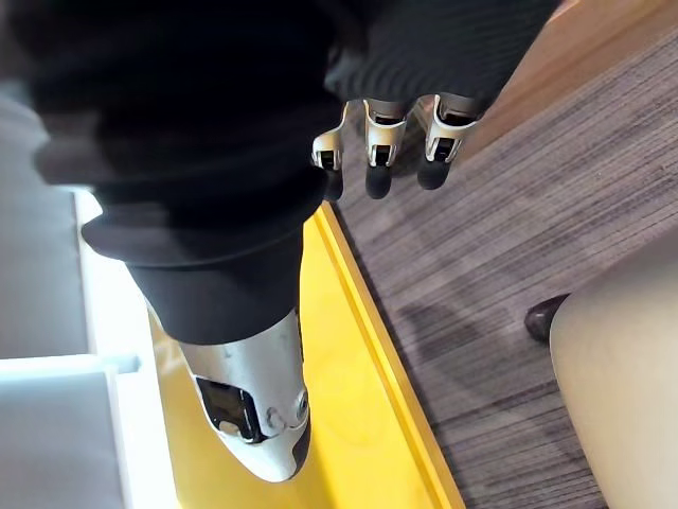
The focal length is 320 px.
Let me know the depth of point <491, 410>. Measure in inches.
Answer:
Close to 20.6 inches.
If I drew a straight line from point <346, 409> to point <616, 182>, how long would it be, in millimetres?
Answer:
roughly 531 millimetres
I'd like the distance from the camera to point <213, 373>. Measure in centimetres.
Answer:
That's 7.6 centimetres.
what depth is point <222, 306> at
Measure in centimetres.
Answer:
The camera is 6.5 centimetres from point <222, 306>.
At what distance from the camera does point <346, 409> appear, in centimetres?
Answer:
Around 42.5 centimetres.
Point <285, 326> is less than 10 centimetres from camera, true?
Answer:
yes
